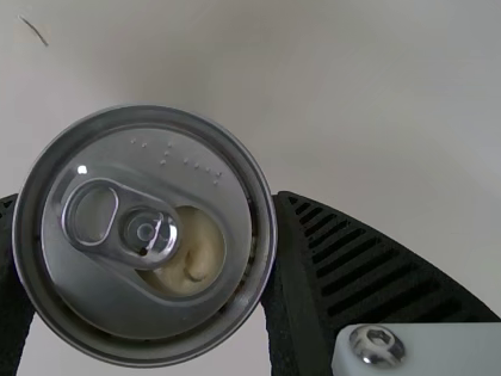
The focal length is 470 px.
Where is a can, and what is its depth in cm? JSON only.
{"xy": [146, 229], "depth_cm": 9.6}
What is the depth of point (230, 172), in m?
0.101
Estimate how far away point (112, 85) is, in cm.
25.5
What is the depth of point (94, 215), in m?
0.096
